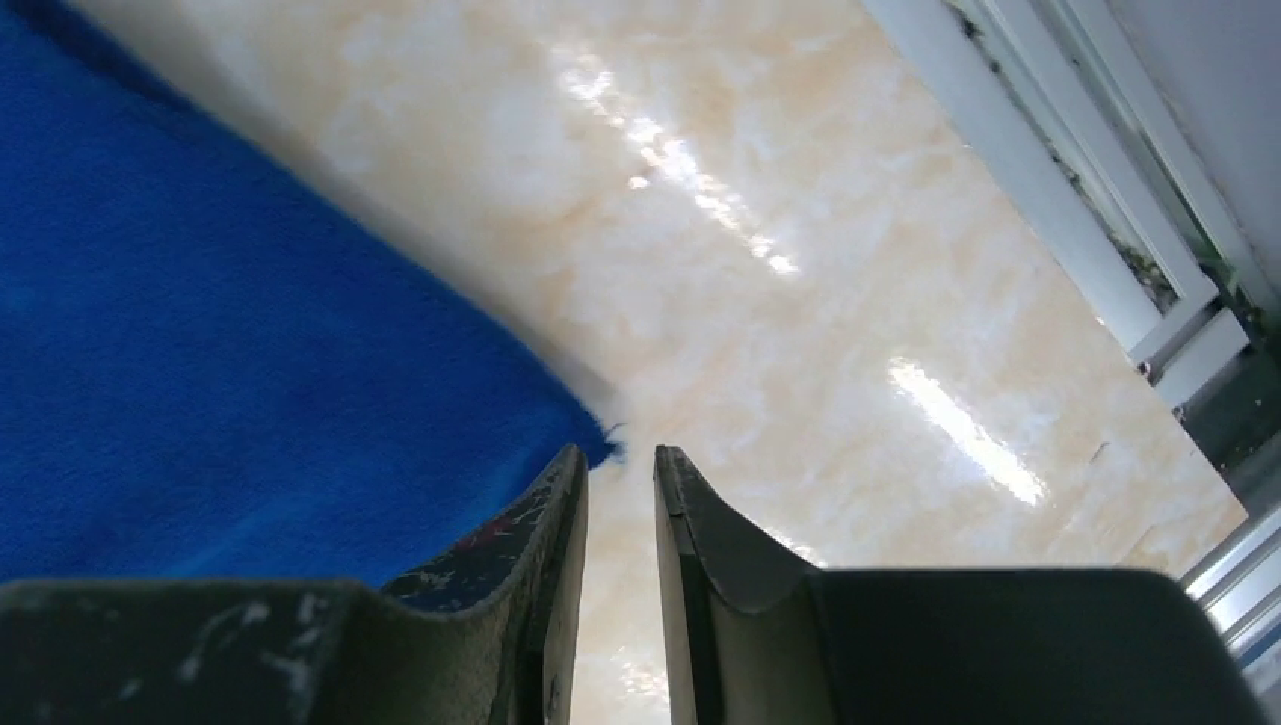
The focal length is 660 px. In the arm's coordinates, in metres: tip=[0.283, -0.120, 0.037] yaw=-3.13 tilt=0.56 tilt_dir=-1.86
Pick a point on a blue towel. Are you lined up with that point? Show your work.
Blue towel: at (278, 416)
Where the gripper would land: (608, 416)
Gap right in the image ≈ -0.078 m
Gap up in the image ≈ 0.008 m
Image right, in the arm's axes = (cos(yaw), sin(yaw)) = (cos(-3.13), sin(-3.13)) = (-1.000, -0.012)
Image up, in the arm's axes = (-sin(yaw), cos(yaw)) = (0.012, -1.000)
Move = gap right × image right + gap up × image up = -0.078 × (-1.000, -0.012) + 0.008 × (0.012, -1.000) = (0.078, -0.007) m
New position = tip + move = (0.283, -0.120) + (0.078, -0.007) = (0.361, -0.127) m
Length of the move = √(0.078² + (-0.007)²) = 0.078 m
Lined up (within 0.02 m)? 0.078 ≥ 0.02, so no
